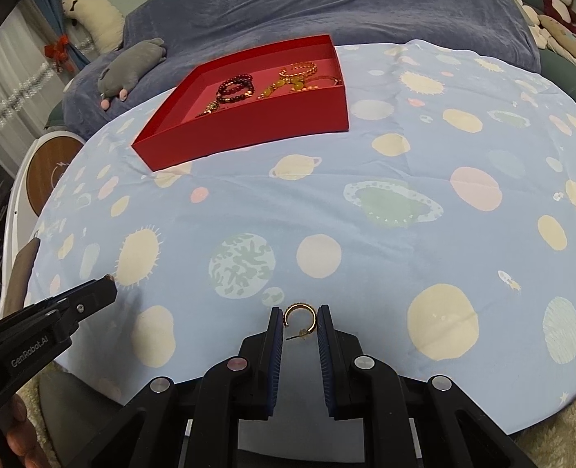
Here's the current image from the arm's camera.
**Question:** Would pixel <400, 287> be farther from the viewpoint than pixel <410, 191>?
Options: No | Yes
**Answer:** No

**Question:** What is the distance between pixel <410, 191> and pixel <400, 287>, measured point to point?
Options: 77 mm | 145 mm | 272 mm
**Answer:** 77 mm

**Question:** Does the camera see pixel <388, 379> at a greater distance than pixel <343, 287>?
Options: Yes | No
**Answer:** No

**Question:** Say whether pixel <310, 391> sits closer to the lens than pixel <260, 130> does.
Options: Yes | No
**Answer:** Yes

